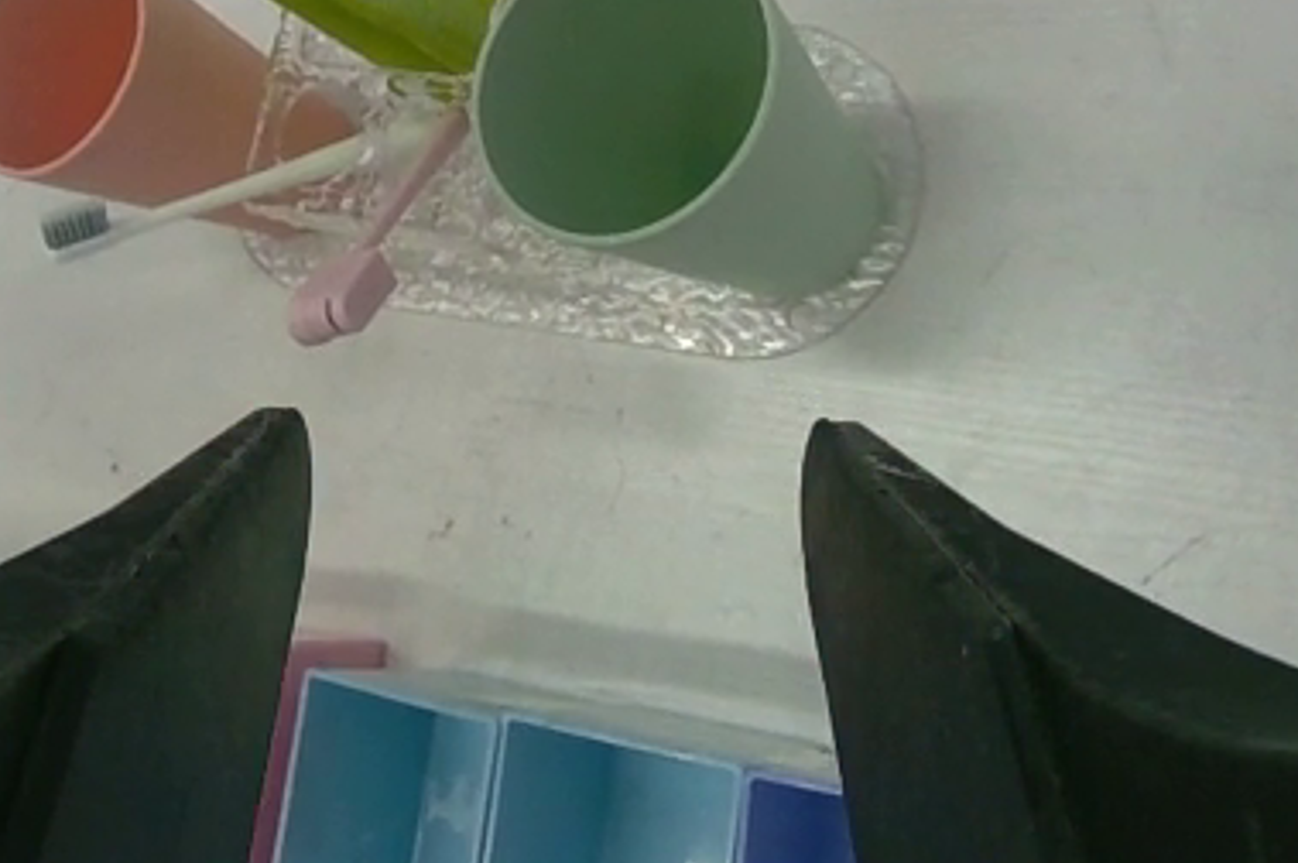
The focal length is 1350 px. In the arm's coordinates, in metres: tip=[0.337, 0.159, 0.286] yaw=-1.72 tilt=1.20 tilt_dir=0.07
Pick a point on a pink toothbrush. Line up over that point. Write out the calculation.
Pink toothbrush: at (333, 303)
Spot straight below the gripper: (1039, 580)
Error right in the picture ≈ -0.153 m
Error up in the picture ≈ 0.070 m
Picture right, in the arm's axes = (cos(yaw), sin(yaw)) = (cos(-1.72), sin(-1.72)) = (-0.149, -0.989)
Picture up, in the arm's axes = (-sin(yaw), cos(yaw)) = (0.989, -0.149)
Move = error right · picture right + error up · picture up = -0.153 · (-0.149, -0.989) + 0.070 · (0.989, -0.149) = (0.092, 0.141) m
New position = tip + move = (0.337, 0.159) + (0.092, 0.141) = (0.429, 0.300) m
Length of the move = √(0.092² + 0.141²) = 0.168 m
Lined up to begin with (within 0.02 m)? 0.168 ≥ 0.02, so no
